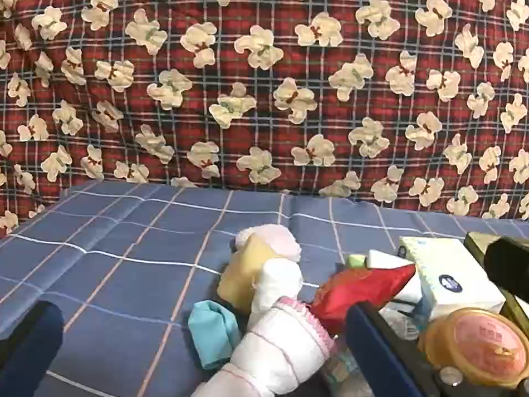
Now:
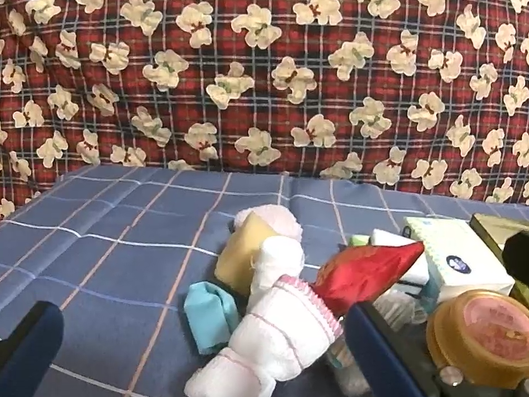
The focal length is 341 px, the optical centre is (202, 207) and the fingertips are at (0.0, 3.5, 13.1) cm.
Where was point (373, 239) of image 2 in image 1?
[369, 259]
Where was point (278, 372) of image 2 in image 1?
[277, 386]
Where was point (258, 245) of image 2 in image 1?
[259, 266]
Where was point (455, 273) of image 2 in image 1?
[447, 292]
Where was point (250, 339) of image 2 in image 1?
[251, 355]
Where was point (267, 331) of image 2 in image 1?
[267, 348]
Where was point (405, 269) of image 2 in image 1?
[398, 289]
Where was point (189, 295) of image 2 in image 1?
[192, 313]
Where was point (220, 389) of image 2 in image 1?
out of view
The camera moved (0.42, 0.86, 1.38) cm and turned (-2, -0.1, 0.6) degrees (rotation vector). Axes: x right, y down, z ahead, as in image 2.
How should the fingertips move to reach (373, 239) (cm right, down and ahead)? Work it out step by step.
In image 1: (369, 259)
Lens distortion: too large to triangulate
Estimated depth ≈ 29.9 cm
Right of the camera ≈ 16.5 cm
Down from the camera ≈ 3.1 cm
Offset = (right, down, depth) - fingertips = (16.5, 3.1, 29.9) - (0.0, 3.5, 13.1) = (16.5, -0.4, 16.8) cm
Between the fingers? no
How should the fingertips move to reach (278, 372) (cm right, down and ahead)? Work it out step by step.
In image 1: (277, 386)
Lens distortion: too large to triangulate
Estimated depth ≈ 17.3 cm
Right of the camera ≈ 4.3 cm
Down from the camera ≈ 9.3 cm
Offset = (right, down, depth) - fingertips = (4.3, 9.3, 17.3) - (0.0, 3.5, 13.1) = (4.3, 5.8, 4.2) cm
Between the fingers? no
